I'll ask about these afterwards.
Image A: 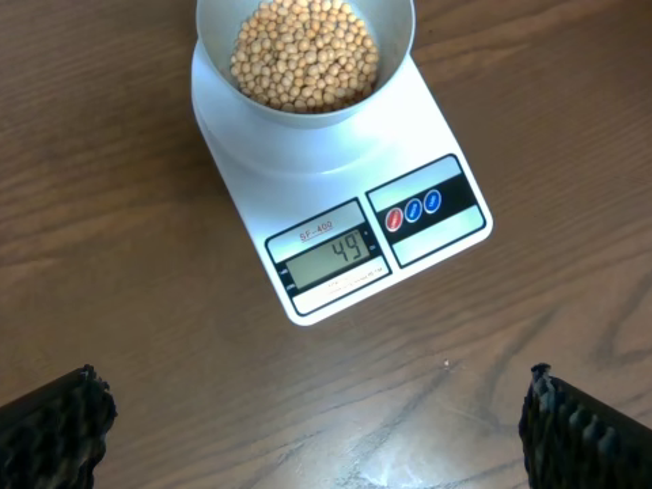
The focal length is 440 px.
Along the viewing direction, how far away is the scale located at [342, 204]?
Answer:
28.9 centimetres.
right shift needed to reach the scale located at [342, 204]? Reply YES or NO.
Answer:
YES.
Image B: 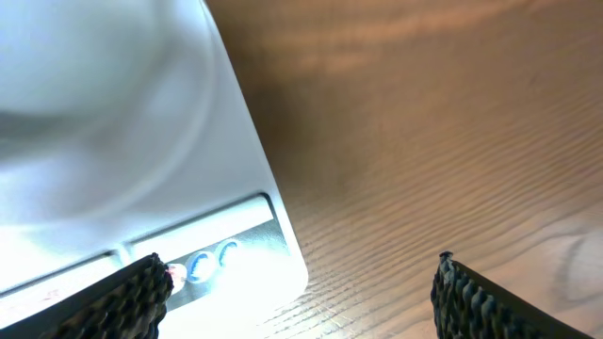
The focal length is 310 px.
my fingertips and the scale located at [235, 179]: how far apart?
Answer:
7.0 centimetres.
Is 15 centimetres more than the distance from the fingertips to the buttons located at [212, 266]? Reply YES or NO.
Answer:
YES.
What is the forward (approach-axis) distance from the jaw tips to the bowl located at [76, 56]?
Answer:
5.6 centimetres.
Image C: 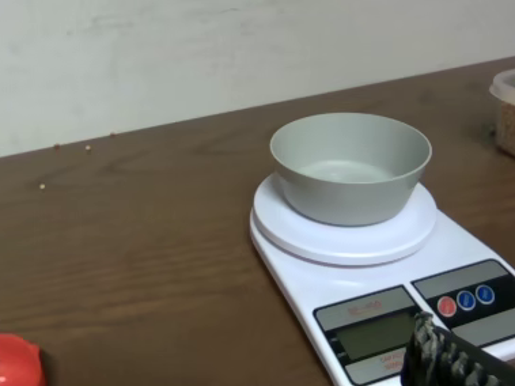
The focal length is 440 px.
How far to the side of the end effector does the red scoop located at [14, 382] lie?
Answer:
Left: 10.7 centimetres.
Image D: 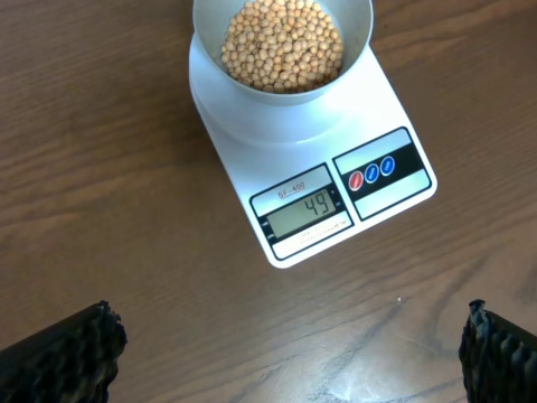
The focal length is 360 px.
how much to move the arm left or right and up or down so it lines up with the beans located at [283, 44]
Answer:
Left: 0.8 centimetres; up: 5.9 centimetres.
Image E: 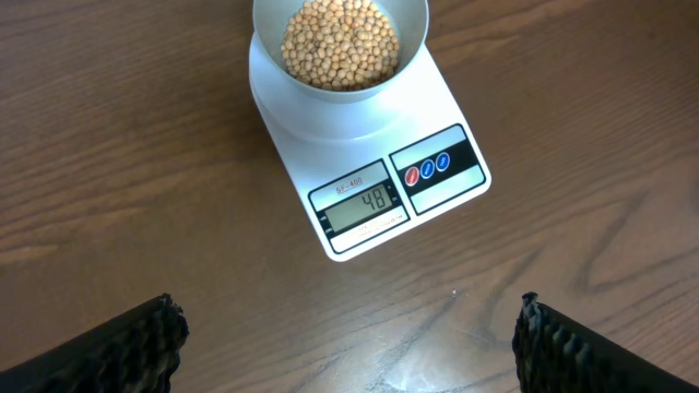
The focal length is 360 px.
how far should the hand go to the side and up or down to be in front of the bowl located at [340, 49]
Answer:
Left: 0.9 centimetres; up: 5.5 centimetres.
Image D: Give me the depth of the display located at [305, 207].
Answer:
28.6 centimetres.
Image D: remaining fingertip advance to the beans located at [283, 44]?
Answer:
22.0 centimetres.
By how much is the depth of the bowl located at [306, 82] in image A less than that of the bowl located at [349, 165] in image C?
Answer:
12.9 centimetres.
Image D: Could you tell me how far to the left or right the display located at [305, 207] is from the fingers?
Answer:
Right: 0.9 centimetres.
